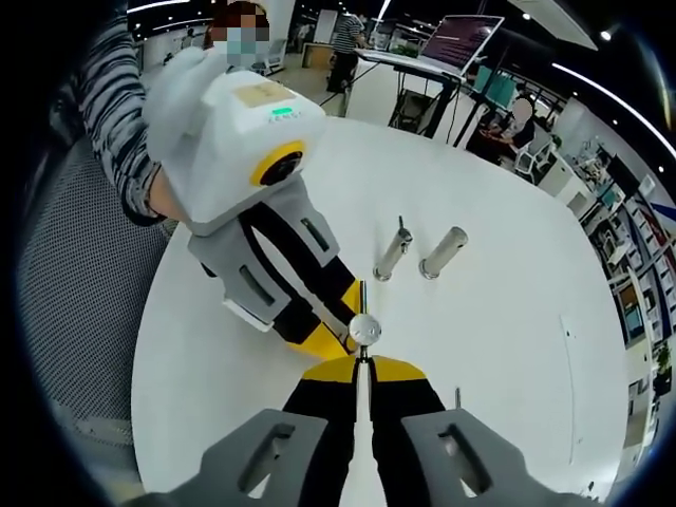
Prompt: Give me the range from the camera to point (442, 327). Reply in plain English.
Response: Point (442, 327) is at a depth of 20.1 cm.

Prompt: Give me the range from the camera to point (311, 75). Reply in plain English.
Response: Point (311, 75) is at a depth of 316.1 cm.

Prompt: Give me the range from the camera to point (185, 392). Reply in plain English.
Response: Point (185, 392) is at a depth of 12.0 cm.

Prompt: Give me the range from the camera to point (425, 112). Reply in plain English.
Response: Point (425, 112) is at a depth of 182.5 cm.

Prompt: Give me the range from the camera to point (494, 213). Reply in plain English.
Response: Point (494, 213) is at a depth of 34.2 cm.

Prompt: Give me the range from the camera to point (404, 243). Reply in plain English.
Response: Point (404, 243) is at a depth of 17.0 cm.

